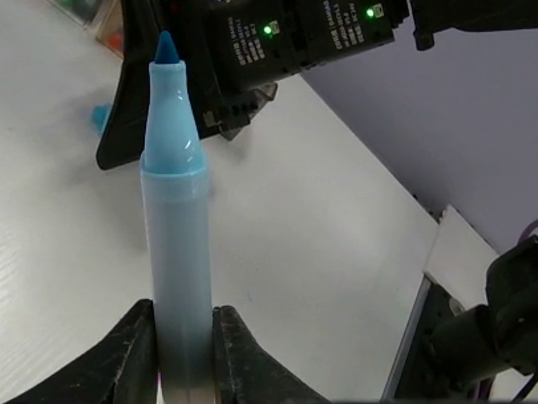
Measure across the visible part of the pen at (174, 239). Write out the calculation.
Real span ≈ 1.3 cm
Opposite edges: (148, 240), (208, 239)
Span in pixels = √((208 - 148)² + (240 - 239)²) = 60 px
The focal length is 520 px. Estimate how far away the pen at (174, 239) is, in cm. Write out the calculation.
Depth = focal length × real span / span in pixels = 520 × 1.3 / 60 = 11.3 cm
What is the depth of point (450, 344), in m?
0.480
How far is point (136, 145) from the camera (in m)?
0.343
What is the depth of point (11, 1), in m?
0.428
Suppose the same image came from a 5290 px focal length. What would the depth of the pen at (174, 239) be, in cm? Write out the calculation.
Depth = focal length × real span / span in pixels = 5290 × 1.3 / 60 = 114.6 cm
